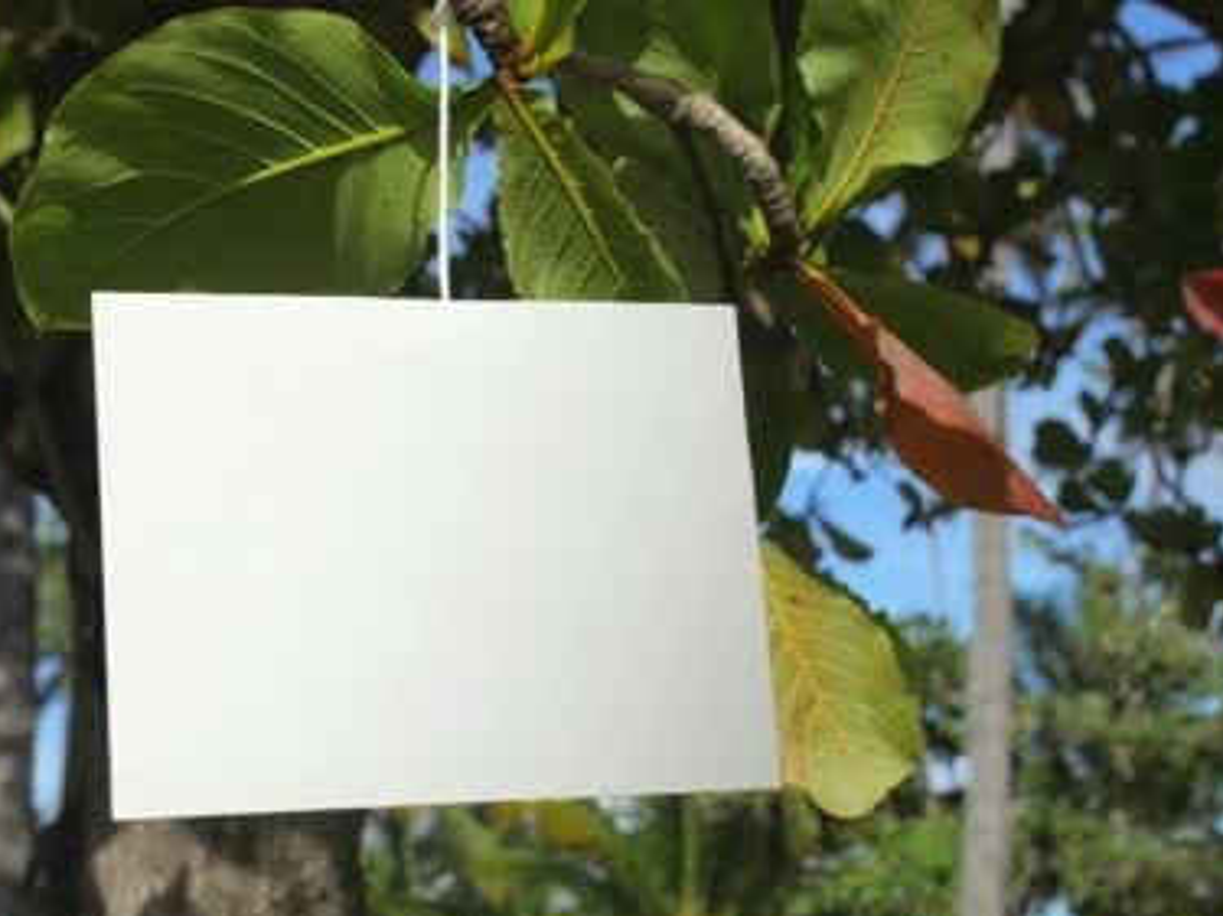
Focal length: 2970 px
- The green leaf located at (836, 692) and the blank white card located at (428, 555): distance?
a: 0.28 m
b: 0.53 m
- a
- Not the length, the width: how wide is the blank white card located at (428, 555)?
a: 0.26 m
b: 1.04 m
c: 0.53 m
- a
